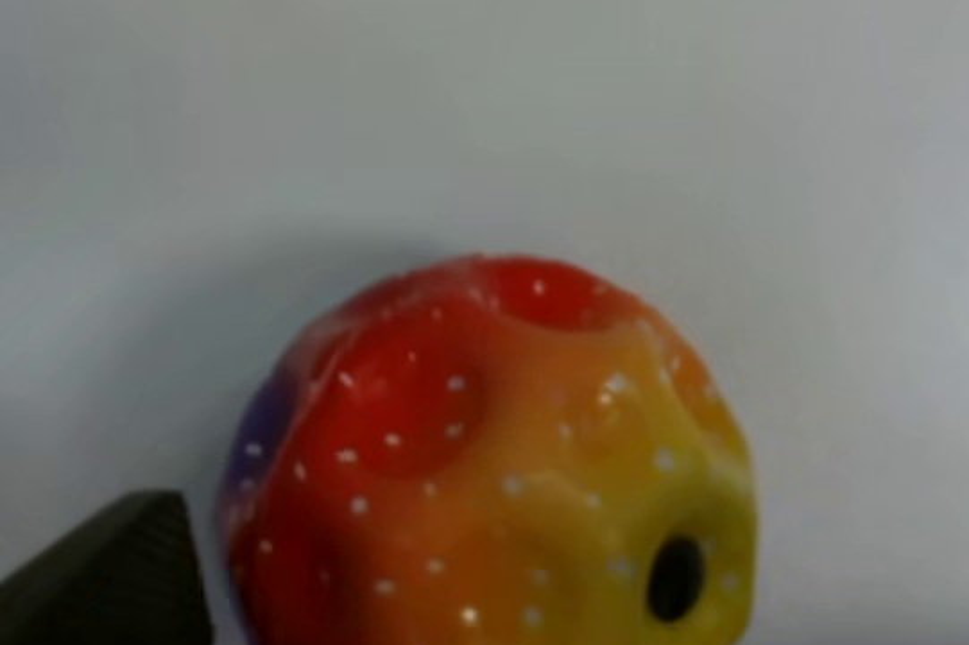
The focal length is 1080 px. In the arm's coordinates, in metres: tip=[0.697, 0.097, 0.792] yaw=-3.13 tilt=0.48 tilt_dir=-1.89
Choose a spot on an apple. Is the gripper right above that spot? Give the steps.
Apple: pixel (493, 477)
Where the gripper would land: (613, 525)
Offset right in the image ≈ -0.016 m
Offset up in the image ≈ 0.009 m
Image right, in the arm's axes = (cos(yaw), sin(yaw)) = (cos(-3.13), sin(-3.13)) = (-1.000, -0.012)
Image up, in the arm's axes = (-sin(yaw), cos(yaw)) = (0.012, -1.000)
Move = offset right * image right + offset up * image up = -0.016 * (-1.000, -0.012) + 0.009 * (0.012, -1.000) = (0.016, -0.009) m
Goal = tip + move = (0.697, 0.097) + (0.016, -0.009) = (0.713, 0.088) m
Length of the move = sqrt(0.016^2 + (-0.009)^2) = 0.018 m
Lined up (within 0.02 m)? 0.018 < 0.02, so yes
